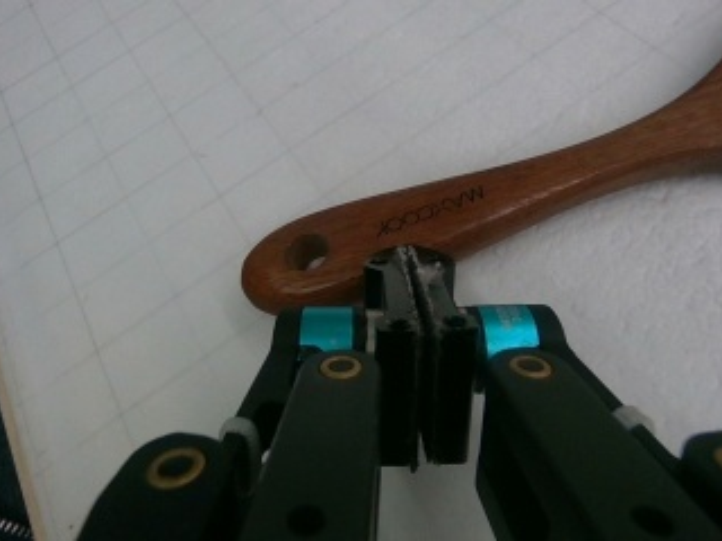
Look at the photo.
estimated depth of the spoon handle @ [508, 197]: 11cm
measured depth of pixel [305, 296]: 11cm
estimated 3D distance, pixel [55, 170] to the spoon handle @ [508, 197]: 14cm
